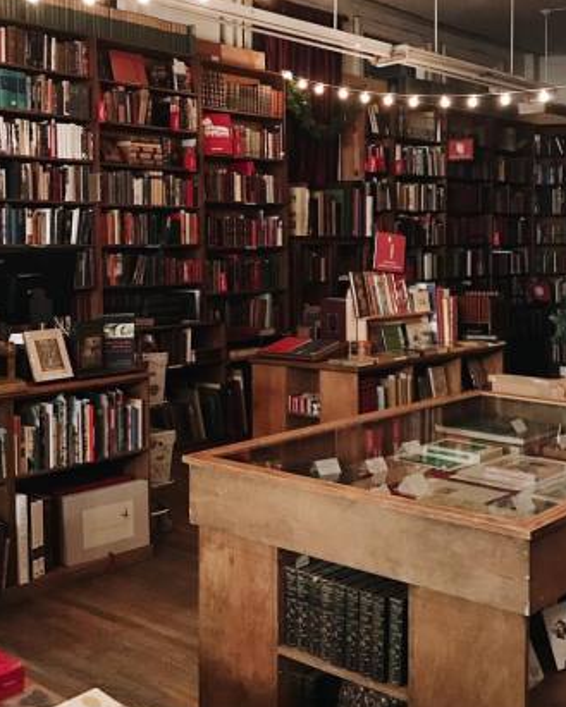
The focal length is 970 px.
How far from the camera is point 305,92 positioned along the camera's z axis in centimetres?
876

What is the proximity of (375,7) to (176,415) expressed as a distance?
506 centimetres

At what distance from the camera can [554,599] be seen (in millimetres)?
2368

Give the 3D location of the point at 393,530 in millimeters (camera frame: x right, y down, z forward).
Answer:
(283, 453, 2477)

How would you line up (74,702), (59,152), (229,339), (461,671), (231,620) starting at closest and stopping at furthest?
1. (74,702)
2. (461,671)
3. (231,620)
4. (59,152)
5. (229,339)

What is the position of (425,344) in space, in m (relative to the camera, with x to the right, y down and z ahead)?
(0.98, -0.06, 6.60)

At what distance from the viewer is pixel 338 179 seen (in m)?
9.24

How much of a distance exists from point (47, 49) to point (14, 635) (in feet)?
13.3

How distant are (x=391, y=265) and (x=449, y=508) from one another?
408cm

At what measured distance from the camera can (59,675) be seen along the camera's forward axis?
149 inches

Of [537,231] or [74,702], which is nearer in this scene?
[74,702]

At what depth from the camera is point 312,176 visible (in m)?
9.04

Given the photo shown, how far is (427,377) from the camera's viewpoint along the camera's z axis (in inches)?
255

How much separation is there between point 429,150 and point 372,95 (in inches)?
46.2

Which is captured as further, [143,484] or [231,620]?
[143,484]

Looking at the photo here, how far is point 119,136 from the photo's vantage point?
23.9 feet

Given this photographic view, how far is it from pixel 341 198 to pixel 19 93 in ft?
11.3

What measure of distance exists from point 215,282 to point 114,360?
9.88 feet

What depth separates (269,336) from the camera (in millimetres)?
8482

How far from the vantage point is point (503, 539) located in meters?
2.28

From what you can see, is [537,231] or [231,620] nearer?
[231,620]

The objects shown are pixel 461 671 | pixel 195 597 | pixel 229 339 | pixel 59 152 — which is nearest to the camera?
pixel 461 671

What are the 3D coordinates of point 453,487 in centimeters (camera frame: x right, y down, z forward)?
(50, 39, 282)
